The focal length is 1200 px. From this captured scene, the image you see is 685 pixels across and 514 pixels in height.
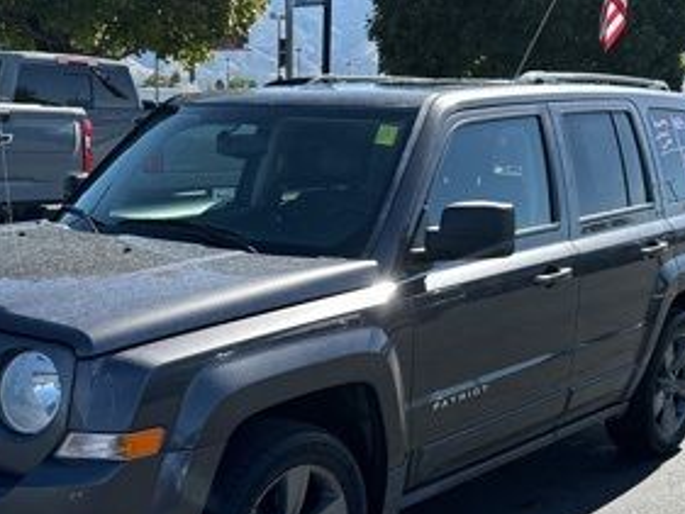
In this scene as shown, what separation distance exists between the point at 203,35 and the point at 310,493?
19.0 m

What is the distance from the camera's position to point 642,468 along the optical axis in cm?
613

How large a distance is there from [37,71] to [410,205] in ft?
31.8

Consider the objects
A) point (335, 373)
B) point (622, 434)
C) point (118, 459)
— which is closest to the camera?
point (118, 459)

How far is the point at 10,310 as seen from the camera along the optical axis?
339 centimetres

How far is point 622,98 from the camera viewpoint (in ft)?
19.0

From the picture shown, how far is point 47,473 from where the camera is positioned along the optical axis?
3.16 metres

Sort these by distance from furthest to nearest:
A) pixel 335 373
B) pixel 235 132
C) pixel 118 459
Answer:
1. pixel 235 132
2. pixel 335 373
3. pixel 118 459

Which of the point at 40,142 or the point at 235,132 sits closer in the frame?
the point at 235,132

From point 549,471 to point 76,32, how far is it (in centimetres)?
1571

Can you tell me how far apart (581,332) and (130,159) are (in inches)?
81.2

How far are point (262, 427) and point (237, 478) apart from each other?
0.21 meters

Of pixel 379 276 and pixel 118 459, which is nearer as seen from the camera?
pixel 118 459

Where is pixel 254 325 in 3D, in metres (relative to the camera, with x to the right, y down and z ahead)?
(-0.27, 0.21, 3.61)

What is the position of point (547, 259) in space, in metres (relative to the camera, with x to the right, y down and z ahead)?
(0.82, 0.02, 4.90)

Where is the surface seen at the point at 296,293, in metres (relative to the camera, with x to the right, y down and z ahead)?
(-0.15, 0.12, 3.78)

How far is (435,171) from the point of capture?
4395mm

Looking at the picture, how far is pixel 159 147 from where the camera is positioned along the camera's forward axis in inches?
199

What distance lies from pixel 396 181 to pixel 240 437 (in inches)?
45.5

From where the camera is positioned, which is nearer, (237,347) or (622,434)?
(237,347)

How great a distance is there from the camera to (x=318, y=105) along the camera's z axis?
4732mm

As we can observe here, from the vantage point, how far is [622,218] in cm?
556

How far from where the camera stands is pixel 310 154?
4.56 meters
